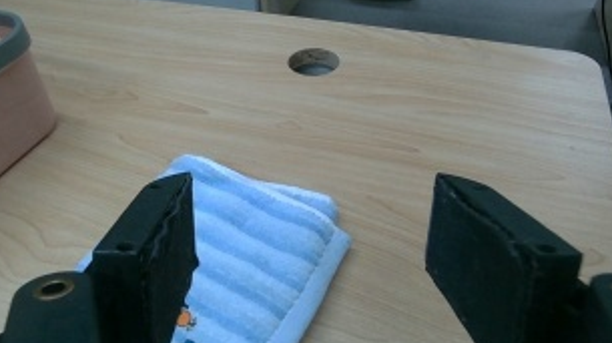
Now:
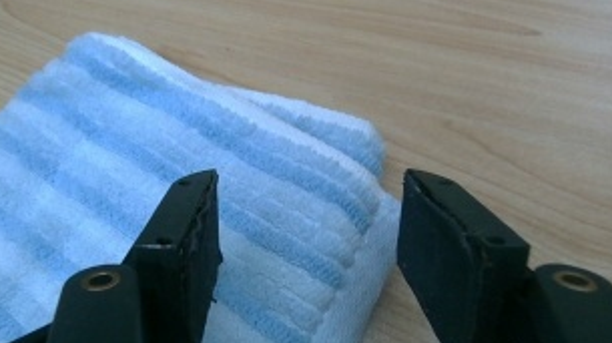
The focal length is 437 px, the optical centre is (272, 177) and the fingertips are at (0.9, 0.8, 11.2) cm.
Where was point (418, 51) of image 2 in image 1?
[355, 160]
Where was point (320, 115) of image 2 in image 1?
[305, 193]
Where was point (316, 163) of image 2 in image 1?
[304, 213]
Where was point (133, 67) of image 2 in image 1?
[213, 171]
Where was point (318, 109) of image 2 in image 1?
[304, 190]
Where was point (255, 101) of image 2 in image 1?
[273, 187]
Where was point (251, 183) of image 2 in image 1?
[274, 225]
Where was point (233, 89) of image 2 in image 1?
[262, 181]
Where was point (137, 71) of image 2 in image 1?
[215, 173]
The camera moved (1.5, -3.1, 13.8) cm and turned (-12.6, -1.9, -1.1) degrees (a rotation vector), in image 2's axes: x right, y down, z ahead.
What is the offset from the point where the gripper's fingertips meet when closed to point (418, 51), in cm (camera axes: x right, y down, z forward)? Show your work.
Match in image 1: (355, 160)
Lens distortion: small
Corrected for the turn = (355, 160) rotated by (12.6, 1.9, 1.1) degrees = (374, 63)
Disparity in x = 374 - 418 = -44 px
Pixels from centre = 374 - 272 = 102 px
Depth = (focal length · move right - pixels from centre · move ahead) / disparity = (437 · 1.5 - 102 · 13.8) / (-44) = (655.5 - 1407.6) / (-44) = -752.1 / (-44) = 17.1 cm
Right of the camera = (x - centre x) · depth / focal length = (418 - 272) · 17.1 / 437 = 5.7 cm
Down from the camera = (y - centre y) · depth / focal length = (51 - 177) · 17.1 / 437 = -4.9 cm
Offset = (right, down, depth) - fingertips = (5.7, -4.9, 17.1) - (0.9, 0.8, 11.2) = (4.8, -5.7, 5.9) cm
Between the fingers? no
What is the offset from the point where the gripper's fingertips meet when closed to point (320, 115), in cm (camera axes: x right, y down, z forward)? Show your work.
Match in image 1: (305, 193)
Lens distortion: small
Corrected for the turn = (305, 193) rotated by (12.6, 1.9, 1.1) degrees = (321, 97)
Disparity in y = 97 - 115 = -18 px
Pixels from centre = 97 - 177 = -80 px
Depth = (focal length · move down - pixels from centre · move ahead) / disparity = (437 · (-3.1) - (-80) · 13.8) / (-18) = (-1354.7 - (-1104)) / (-18) = -250.7 / (-18) = 13.9 cm
Right of the camera = (x - centre x) · depth / focal length = (320 - 272) · 13.9 / 437 = 1.5 cm
Down from the camera = (y - centre y) · depth / focal length = (115 - 177) · 13.9 / 437 = -2.0 cm
Offset = (right, down, depth) - fingertips = (1.5, -2.0, 13.9) - (0.9, 0.8, 11.2) = (0.6, -2.8, 2.7) cm
Between the fingers? no
